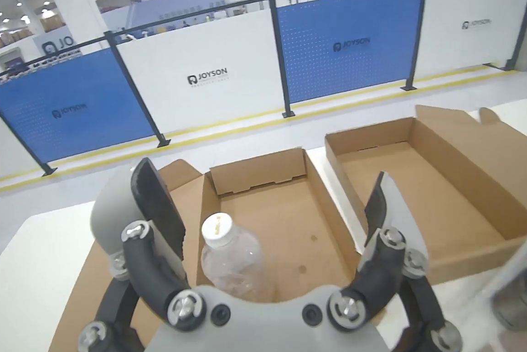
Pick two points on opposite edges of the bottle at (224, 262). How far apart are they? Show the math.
True size ~ 6.4 cm
Edges: (202, 269), (261, 252)
Size in pixels = sqrt((261 - 202)**2 + (269 - 252)**2) = 61 px
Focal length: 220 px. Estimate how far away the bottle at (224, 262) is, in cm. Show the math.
Depth = focal length * true size / size in pixels = 220 * 6.4 / 61 = 23.1 cm
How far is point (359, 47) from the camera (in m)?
2.151
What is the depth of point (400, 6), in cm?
194.9
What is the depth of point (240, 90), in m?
2.256
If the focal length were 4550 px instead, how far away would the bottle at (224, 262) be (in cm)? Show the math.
Depth = focal length * true size / size in pixels = 4550 * 6.4 / 61 = 477.4 cm
